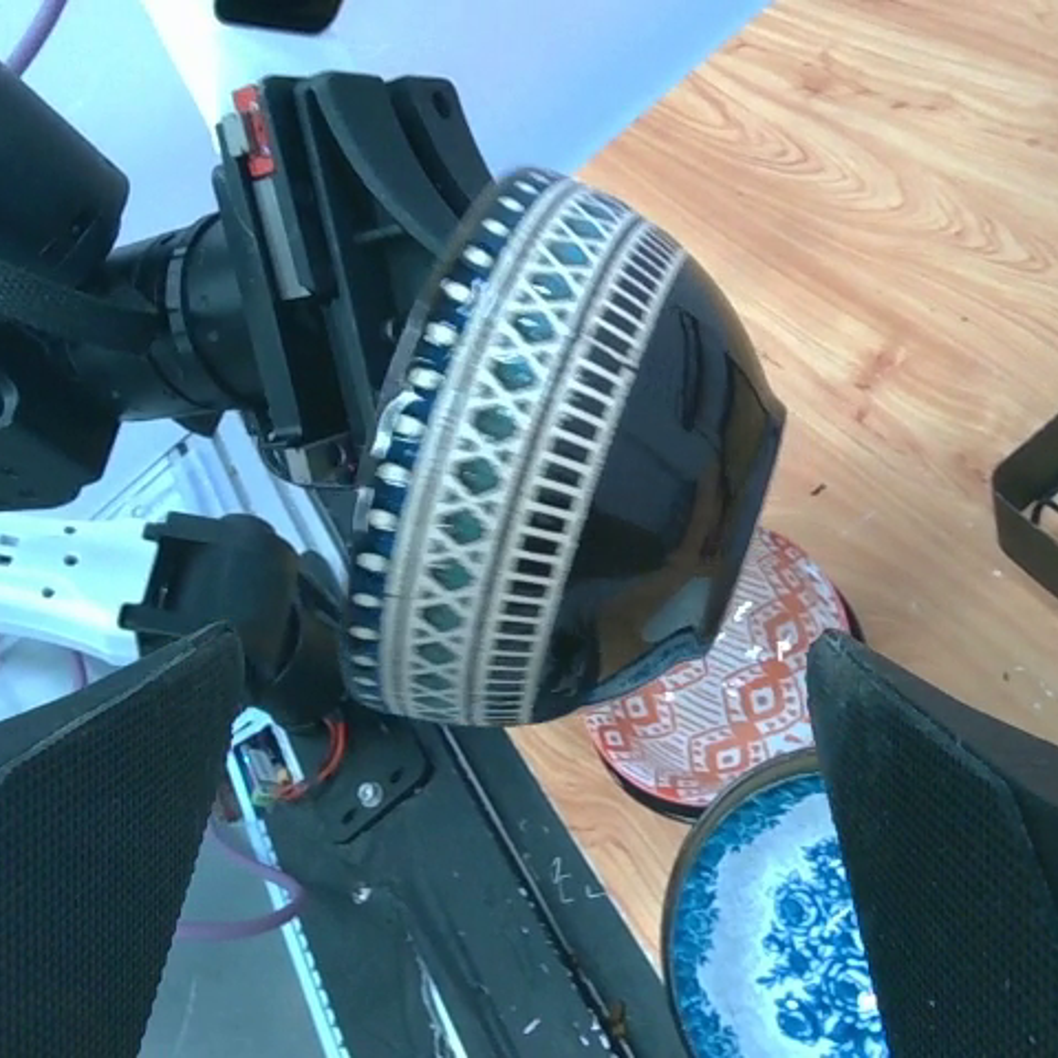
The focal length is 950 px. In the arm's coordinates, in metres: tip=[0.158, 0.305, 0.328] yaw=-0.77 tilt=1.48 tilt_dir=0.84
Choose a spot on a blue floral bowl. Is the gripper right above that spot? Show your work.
Blue floral bowl: pixel (765, 957)
Spot straight below the gripper: (526, 651)
Gap right in the picture ≈ -0.029 m (measured in the arm's xy plane; from this camera angle, the point appears right of the landing spot)
Gap up in the picture ≈ -0.003 m
Picture right, in the arm's axes = (cos(yaw), sin(yaw)) = (cos(-0.77), sin(-0.77)) = (0.718, -0.696)
Picture up, in the arm's axes = (-sin(yaw), cos(yaw)) = (0.696, 0.718)
Move = gap right × picture right + gap up × picture up = -0.029 × (0.718, -0.696) + (-0.003) × (0.696, 0.718) = (-0.023, 0.018) m
Target = tip + move = (0.158, 0.305) + (-0.023, 0.018) = (0.135, 0.323) m
Distance to move = √((-0.023)² + 0.018²) = 0.029 m
Lined up (within 0.02 m)? 0.029 ≥ 0.02, so no
